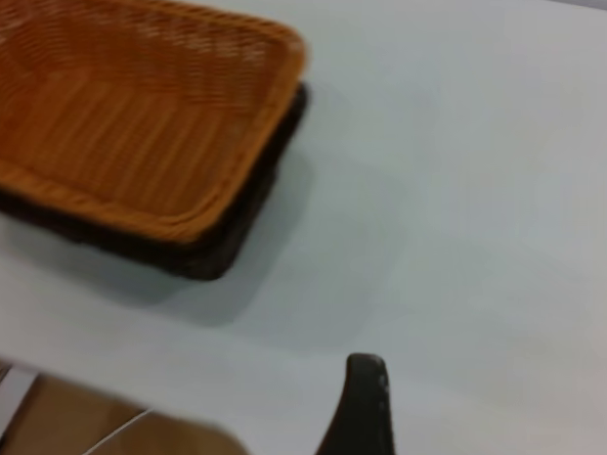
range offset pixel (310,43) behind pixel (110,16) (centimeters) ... 15.2
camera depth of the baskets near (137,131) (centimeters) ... 56.6
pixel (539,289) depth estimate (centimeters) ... 51.9
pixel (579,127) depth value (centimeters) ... 61.3
